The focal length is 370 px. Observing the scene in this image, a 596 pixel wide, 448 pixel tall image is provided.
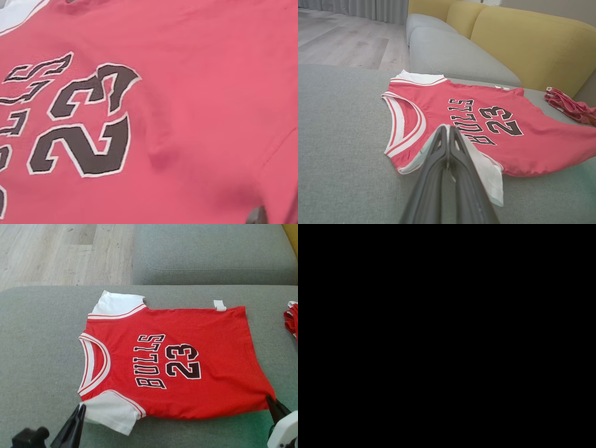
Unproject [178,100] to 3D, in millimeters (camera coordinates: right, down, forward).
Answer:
(19, -8, 251)

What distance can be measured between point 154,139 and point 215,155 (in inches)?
1.84

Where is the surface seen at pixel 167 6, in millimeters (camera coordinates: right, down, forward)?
(17, -88, 343)

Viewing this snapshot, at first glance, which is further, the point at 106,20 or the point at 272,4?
the point at 106,20

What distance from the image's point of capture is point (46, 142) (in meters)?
0.288

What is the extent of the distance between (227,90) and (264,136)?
2.02 inches

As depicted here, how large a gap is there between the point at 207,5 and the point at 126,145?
142mm

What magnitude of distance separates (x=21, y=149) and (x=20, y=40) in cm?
15.1

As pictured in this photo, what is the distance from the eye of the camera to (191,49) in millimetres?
287

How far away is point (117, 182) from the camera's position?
0.230m

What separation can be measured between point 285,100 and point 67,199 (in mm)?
144

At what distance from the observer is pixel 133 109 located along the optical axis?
26.4cm

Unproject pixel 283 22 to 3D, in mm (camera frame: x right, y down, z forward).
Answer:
(93, -66, 264)

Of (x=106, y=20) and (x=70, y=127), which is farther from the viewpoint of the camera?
(x=106, y=20)

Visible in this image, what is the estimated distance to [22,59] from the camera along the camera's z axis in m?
0.385

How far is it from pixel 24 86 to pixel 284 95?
0.223 metres

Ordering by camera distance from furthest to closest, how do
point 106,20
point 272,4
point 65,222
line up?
point 106,20 → point 272,4 → point 65,222

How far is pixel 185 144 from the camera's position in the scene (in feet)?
0.701

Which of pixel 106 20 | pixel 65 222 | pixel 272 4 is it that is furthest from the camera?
pixel 106 20

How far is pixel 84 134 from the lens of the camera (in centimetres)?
27.6

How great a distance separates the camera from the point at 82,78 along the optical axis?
32.1 cm

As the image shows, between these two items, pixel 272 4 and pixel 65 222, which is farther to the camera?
pixel 272 4

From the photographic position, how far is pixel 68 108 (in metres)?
0.303
